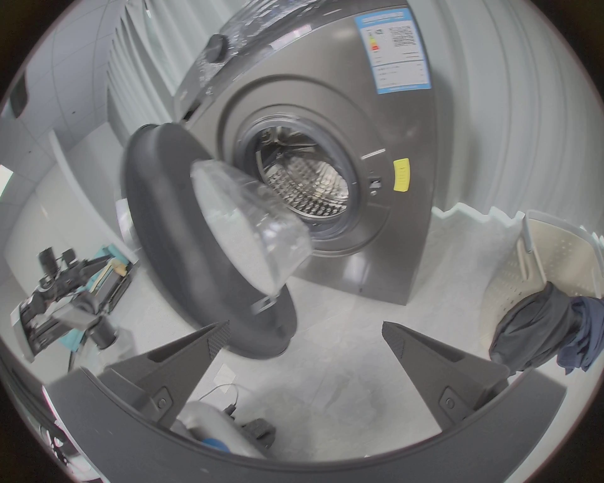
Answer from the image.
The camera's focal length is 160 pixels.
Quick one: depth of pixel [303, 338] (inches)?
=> 22.0 inches
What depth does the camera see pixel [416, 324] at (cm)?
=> 44.4 centimeters
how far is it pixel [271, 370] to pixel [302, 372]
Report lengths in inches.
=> 4.9 inches
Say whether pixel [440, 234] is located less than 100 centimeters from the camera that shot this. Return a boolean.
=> true
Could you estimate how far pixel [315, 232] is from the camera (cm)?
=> 44.4 centimeters
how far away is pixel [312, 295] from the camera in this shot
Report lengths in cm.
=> 68.3 centimeters
